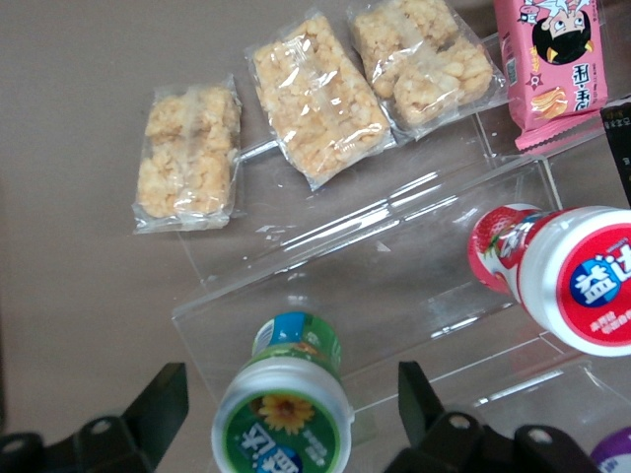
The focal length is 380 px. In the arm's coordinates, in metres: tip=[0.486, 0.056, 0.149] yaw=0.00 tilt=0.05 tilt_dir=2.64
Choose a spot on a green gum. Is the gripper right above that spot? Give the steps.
Green gum: at (286, 404)
Where the gripper would land: (296, 367)
Gap right in the image ≈ -0.003 m
Gap up in the image ≈ -0.009 m
Image right, in the arm's axes = (cos(yaw), sin(yaw)) = (cos(0.00), sin(0.00)) = (1.000, 0.000)
Image up, in the arm's axes = (-sin(yaw), cos(yaw)) = (0.000, 1.000)
Move = gap right × image right + gap up × image up = -0.003 × (1.000, 0.000) + (-0.009) × (0.000, 1.000) = (-0.003, -0.009) m
Goal = tip + move = (0.486, 0.056) + (-0.003, -0.009) = (0.483, 0.047) m
Distance to move = √((-0.003)² + (-0.009)²) = 0.009 m
Lined up (within 0.02 m)? 0.009 < 0.02, so yes
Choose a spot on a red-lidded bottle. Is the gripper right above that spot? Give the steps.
Red-lidded bottle: at (572, 276)
Where the gripper would land: (296, 367)
Gap right in the image ≈ 0.102 m
Gap up in the image ≈ 0.039 m
Image right, in the arm's axes = (cos(yaw), sin(yaw)) = (cos(0.00), sin(0.00)) = (1.000, 0.000)
Image up, in the arm's axes = (-sin(yaw), cos(yaw)) = (0.000, 1.000)
Move = gap right × image right + gap up × image up = 0.102 × (1.000, 0.000) + 0.039 × (0.000, 1.000) = (0.102, 0.039) m
Goal = tip + move = (0.486, 0.056) + (0.102, 0.039) = (0.588, 0.095) m
Distance to move = √(0.102² + 0.039²) = 0.109 m
Lined up (within 0.02 m)? 0.109 ≥ 0.02, so no
